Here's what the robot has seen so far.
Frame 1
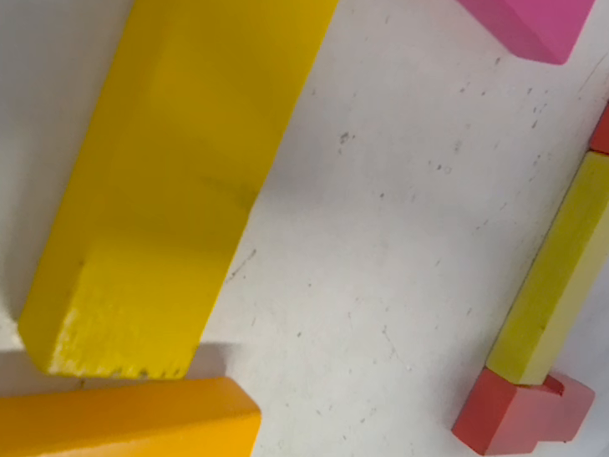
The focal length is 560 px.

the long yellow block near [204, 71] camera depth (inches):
3.3
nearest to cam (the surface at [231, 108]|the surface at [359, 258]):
surface at [231, 108]
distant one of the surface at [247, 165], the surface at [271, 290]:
surface at [271, 290]
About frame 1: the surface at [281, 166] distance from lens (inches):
4.9
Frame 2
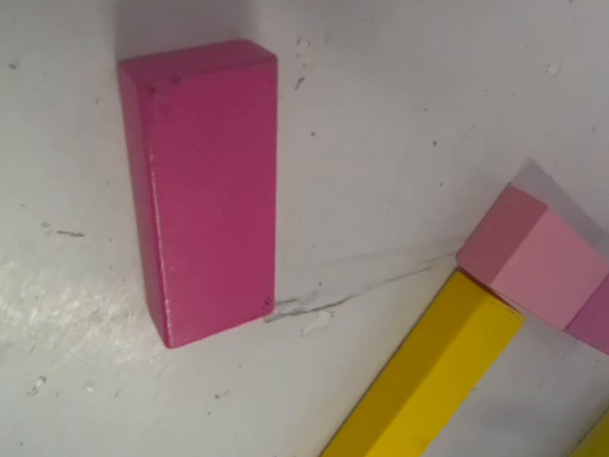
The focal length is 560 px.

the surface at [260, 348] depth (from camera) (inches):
6.5
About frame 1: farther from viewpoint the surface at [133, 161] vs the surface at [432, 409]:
surface at [432, 409]
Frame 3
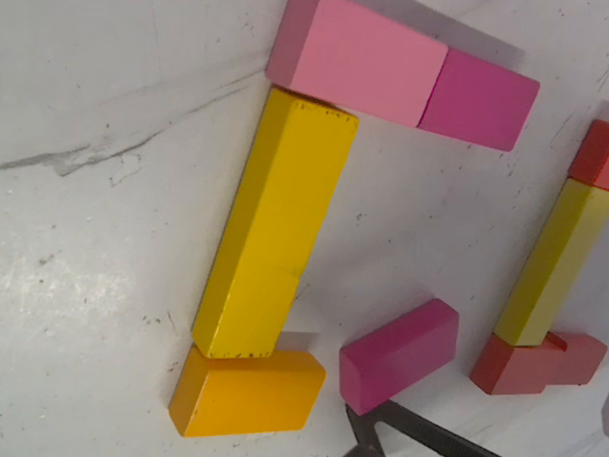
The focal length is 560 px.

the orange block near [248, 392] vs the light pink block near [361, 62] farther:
orange block
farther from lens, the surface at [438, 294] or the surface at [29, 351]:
surface at [438, 294]
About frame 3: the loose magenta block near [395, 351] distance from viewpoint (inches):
10.5
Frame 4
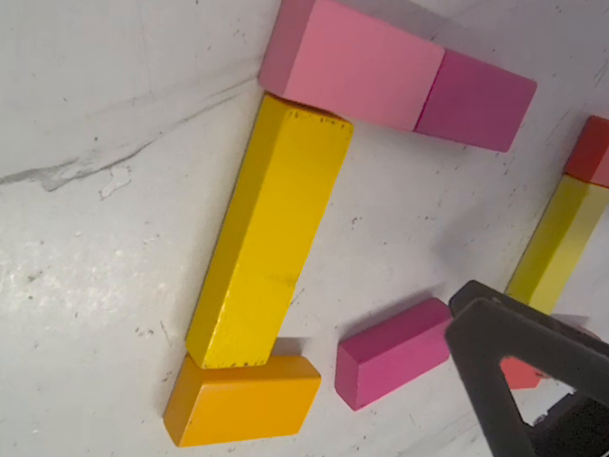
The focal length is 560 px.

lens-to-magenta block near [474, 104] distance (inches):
8.6
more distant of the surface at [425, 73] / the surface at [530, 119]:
surface at [530, 119]
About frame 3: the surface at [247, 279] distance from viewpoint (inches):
7.6
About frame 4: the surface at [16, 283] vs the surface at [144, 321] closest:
surface at [16, 283]
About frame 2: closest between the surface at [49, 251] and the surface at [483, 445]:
surface at [49, 251]
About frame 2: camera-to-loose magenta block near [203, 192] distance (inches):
4.4
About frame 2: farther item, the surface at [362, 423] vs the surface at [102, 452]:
surface at [362, 423]
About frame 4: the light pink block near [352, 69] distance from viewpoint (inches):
6.9
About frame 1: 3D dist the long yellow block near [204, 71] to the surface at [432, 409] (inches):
7.0
